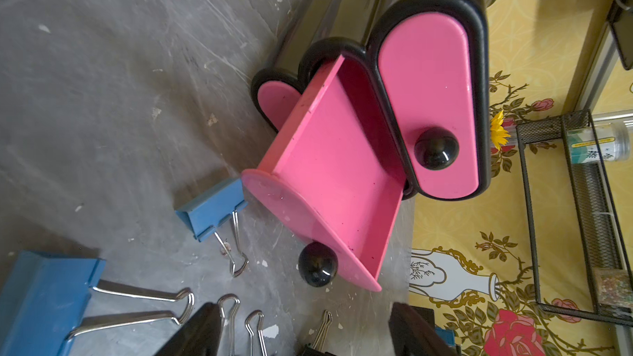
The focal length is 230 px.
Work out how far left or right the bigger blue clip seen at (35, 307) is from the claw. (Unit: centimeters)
left by 11.9 centimeters
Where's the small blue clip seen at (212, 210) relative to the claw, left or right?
left
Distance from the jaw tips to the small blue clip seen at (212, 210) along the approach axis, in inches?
around 3.4 inches
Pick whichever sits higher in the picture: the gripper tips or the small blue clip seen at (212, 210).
the small blue clip seen at (212, 210)
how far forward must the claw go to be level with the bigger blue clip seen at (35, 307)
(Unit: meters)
around 0.007 meters
